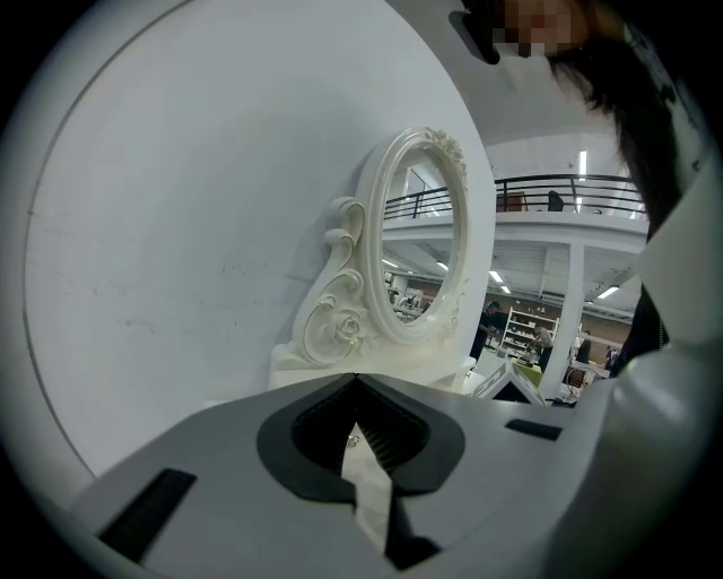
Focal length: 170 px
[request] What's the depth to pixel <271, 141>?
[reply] Approximately 23.2 centimeters
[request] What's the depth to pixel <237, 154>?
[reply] Approximately 20.7 centimeters
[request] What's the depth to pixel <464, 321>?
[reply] Approximately 78.0 centimeters
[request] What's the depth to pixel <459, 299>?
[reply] Approximately 63.6 centimeters
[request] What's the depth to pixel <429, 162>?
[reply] Approximately 46.5 centimeters
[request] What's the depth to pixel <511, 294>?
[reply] Approximately 534.6 centimeters
